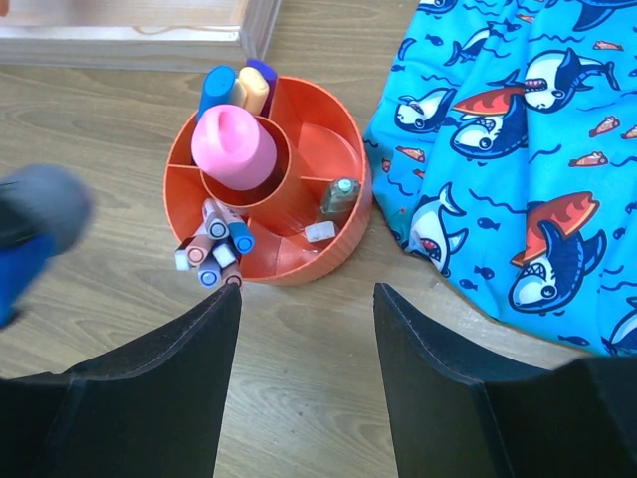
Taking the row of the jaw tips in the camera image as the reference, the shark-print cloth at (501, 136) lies above it.
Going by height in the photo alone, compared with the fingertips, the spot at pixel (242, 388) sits lower.
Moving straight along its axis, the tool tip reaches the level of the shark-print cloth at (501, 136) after 16.5 centimeters.
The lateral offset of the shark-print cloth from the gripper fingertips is 14.2 centimeters right.
